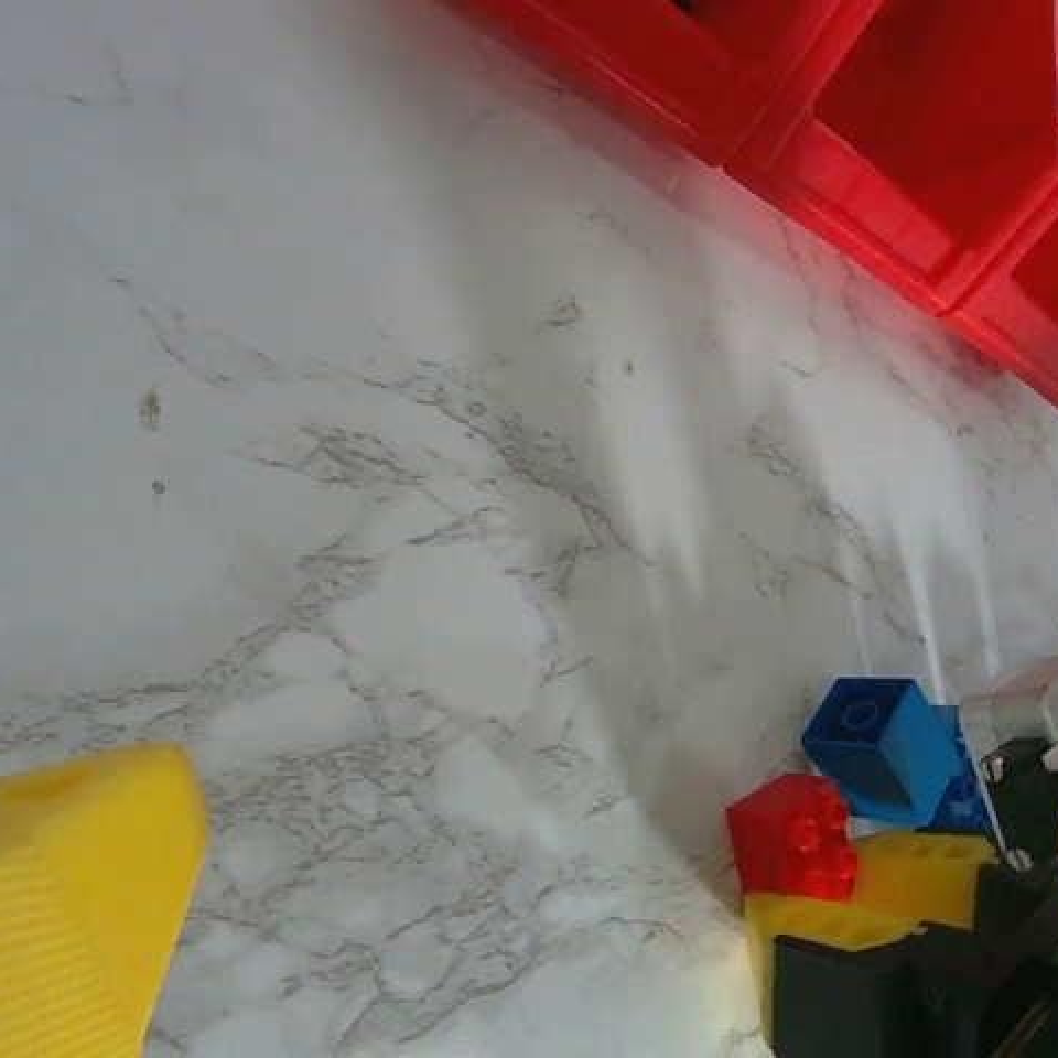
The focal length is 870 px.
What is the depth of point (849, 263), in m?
0.352
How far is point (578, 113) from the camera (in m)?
0.266
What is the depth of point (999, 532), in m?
0.406
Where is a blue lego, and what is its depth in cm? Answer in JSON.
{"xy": [882, 750], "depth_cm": 27.3}
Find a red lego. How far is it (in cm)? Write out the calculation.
Pixel: (814, 834)
Endpoints: (778, 777), (804, 897)
Apparent span = sqrt((804 - 778)**2 + (897 - 777)**2) = 123 px
Physical span ~ 3.7 cm
Distance = focal length * physical span / apparent span = 870 * 3.7 / 123 = 26.2 cm
